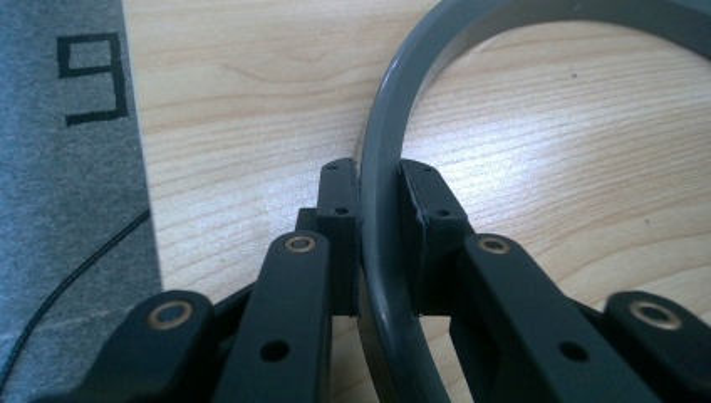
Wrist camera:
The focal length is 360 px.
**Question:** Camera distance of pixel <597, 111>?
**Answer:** 6.3 inches

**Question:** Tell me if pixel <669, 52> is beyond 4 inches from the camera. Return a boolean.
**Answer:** true

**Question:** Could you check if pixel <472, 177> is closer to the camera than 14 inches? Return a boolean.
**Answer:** true

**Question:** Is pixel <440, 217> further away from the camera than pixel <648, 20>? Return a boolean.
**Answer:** false

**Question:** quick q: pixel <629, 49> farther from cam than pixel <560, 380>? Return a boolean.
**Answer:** true

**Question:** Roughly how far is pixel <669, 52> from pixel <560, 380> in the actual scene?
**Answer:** 8.1 inches

